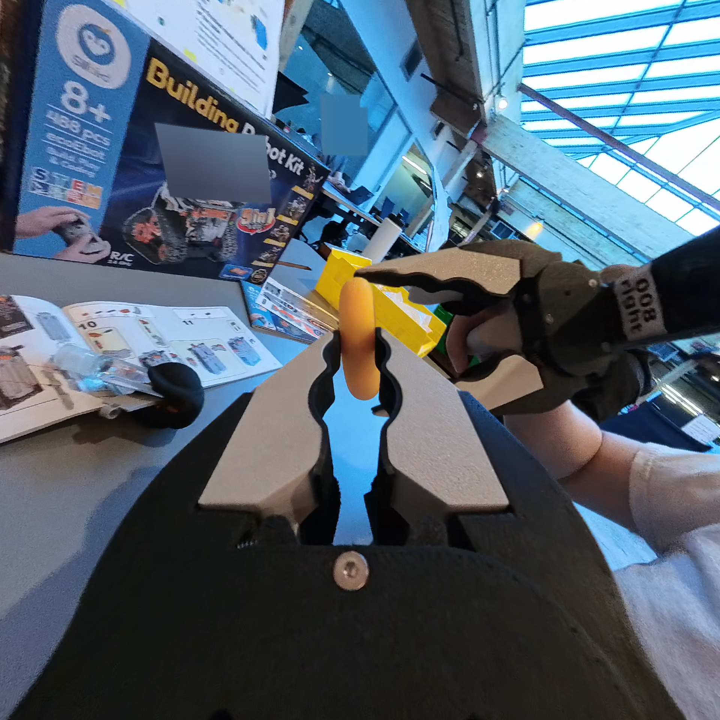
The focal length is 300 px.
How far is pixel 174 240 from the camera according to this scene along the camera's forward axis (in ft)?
1.25

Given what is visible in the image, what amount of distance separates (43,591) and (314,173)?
49.7cm

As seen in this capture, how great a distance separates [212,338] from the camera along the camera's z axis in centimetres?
36.6

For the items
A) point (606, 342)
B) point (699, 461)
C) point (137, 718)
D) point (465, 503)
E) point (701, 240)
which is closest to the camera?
point (137, 718)

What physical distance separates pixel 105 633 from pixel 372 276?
165 mm

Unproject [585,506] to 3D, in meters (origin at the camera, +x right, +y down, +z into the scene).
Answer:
(0.284, 0.185, 0.381)

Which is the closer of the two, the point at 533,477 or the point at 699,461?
the point at 533,477

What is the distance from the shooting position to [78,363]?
217 millimetres

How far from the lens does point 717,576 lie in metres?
0.23

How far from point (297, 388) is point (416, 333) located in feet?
1.74

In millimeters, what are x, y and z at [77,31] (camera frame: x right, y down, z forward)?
(-202, -234, 215)

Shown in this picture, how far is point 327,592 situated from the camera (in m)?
0.05

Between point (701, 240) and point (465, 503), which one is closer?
point (465, 503)

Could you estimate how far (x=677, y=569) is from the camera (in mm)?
254

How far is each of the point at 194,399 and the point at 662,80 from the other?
7363 millimetres

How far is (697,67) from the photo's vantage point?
404.5 cm

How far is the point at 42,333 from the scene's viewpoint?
231 mm
